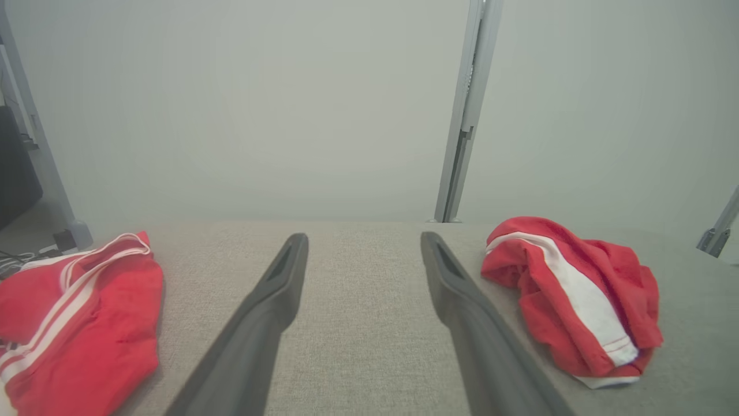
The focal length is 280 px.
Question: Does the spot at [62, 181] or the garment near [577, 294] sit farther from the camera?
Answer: the spot at [62, 181]

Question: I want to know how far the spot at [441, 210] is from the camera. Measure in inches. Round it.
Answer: Depth: 31 in.

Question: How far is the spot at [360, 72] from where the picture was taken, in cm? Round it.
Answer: Somewhere near 63 cm.

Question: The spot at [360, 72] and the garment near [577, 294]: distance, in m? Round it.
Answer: My estimate is 0.59 m.

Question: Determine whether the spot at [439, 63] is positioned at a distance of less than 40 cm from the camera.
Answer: No.

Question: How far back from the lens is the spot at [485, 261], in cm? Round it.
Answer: 33 cm, roughly.

